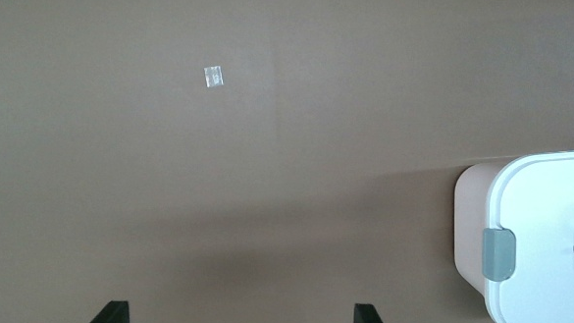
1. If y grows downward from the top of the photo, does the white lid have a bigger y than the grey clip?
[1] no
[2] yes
[1]
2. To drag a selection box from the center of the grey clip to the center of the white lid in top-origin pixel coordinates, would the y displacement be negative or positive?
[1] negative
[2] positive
[1]
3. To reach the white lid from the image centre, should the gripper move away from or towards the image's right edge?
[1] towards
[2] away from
[1]
